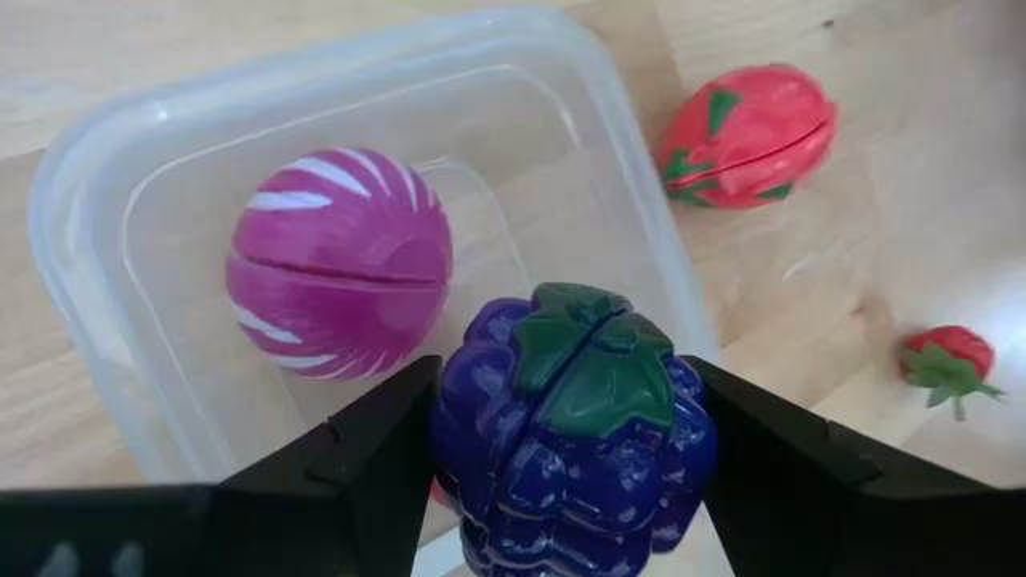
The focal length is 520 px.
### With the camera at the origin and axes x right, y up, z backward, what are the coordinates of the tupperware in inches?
(-3.9, 1.2, -5.2)

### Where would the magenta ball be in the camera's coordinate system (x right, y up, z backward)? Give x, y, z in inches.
(-1.5, 0.2, -4.2)

